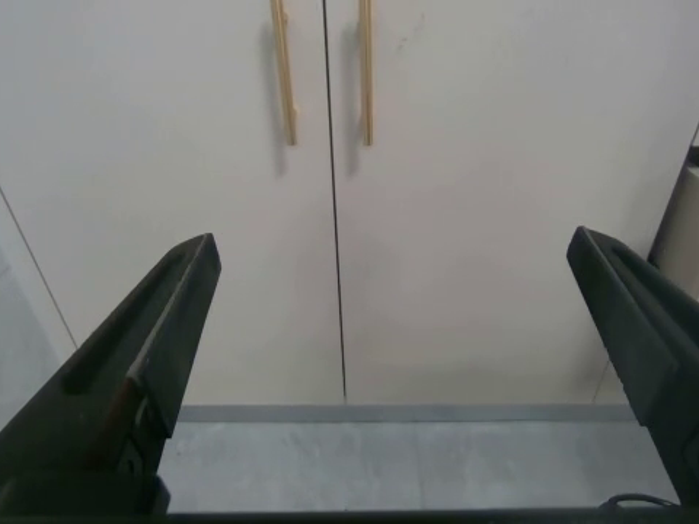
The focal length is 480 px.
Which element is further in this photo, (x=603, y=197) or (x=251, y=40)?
(x=603, y=197)

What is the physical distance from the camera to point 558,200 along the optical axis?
1.836 ft

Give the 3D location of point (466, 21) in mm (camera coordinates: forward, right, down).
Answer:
(456, 114, -233)

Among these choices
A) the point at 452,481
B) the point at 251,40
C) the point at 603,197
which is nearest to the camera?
the point at 251,40

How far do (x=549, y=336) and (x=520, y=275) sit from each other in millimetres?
126

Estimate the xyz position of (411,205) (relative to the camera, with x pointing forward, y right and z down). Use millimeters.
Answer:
(566, 75, -66)

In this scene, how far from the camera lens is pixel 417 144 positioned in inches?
20.69

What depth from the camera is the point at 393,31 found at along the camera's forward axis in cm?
46.2

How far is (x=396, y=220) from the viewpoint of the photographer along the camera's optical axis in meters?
0.578

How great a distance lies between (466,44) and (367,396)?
1.723 ft

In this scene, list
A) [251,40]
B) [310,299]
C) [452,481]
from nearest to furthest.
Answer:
1. [251,40]
2. [310,299]
3. [452,481]

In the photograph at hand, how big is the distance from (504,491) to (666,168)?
531mm

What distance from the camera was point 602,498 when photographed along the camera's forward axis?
2.375 ft

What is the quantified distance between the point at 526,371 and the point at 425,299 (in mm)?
219

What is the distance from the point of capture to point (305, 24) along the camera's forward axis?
1.511ft

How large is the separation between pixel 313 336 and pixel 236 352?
0.393ft

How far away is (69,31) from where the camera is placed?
0.469m

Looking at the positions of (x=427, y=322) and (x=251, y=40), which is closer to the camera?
(x=251, y=40)

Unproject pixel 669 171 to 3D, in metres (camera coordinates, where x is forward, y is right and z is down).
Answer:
(0.536, 0.372, -0.106)

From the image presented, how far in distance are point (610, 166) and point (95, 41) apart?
565mm

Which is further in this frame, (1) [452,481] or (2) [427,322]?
(1) [452,481]

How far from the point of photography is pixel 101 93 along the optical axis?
50.1 centimetres

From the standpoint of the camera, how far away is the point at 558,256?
1.981ft
